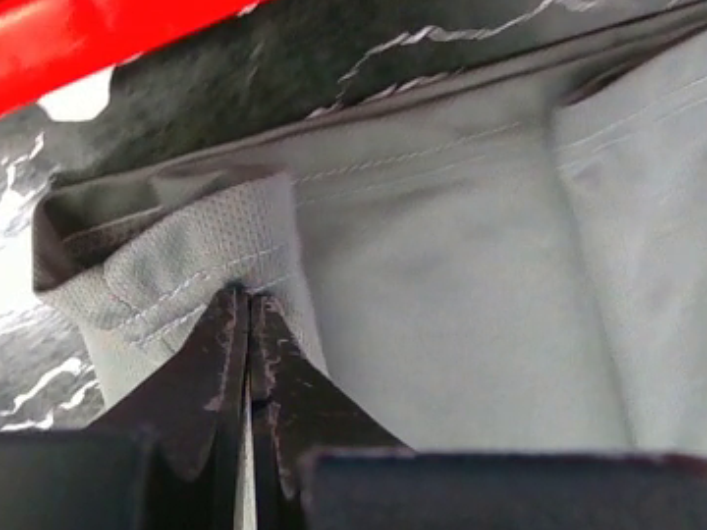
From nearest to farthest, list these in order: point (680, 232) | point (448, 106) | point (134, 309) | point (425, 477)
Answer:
point (425, 477)
point (134, 309)
point (448, 106)
point (680, 232)

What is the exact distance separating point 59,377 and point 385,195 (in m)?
0.106

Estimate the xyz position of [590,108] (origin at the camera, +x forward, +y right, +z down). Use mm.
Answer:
(208, 62, -41)

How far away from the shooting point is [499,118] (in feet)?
0.685

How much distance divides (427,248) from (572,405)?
7.4 centimetres

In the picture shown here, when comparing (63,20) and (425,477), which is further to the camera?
(63,20)

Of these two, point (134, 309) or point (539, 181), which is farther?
point (539, 181)

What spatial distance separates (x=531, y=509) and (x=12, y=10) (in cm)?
9.3

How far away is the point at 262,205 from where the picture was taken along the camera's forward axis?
0.171 metres

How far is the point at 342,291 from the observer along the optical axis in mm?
219

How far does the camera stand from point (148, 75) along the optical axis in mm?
186

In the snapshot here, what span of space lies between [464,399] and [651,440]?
0.210ft

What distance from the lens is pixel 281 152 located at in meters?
0.200

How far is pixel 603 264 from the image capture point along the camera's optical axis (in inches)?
9.12

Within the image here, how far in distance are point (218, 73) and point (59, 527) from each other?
16.4 centimetres

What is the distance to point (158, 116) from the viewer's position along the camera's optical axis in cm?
19.0

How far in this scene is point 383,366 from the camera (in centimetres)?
23.0

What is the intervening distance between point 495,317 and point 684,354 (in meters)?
0.063

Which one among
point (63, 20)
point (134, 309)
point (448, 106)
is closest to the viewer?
point (63, 20)

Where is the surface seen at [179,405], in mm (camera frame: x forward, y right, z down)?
(91, -21, 17)

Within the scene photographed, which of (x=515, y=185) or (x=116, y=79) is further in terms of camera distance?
(x=515, y=185)

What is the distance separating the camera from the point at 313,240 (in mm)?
211

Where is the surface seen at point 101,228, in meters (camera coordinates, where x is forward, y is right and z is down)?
(0.198, -0.067, -0.010)
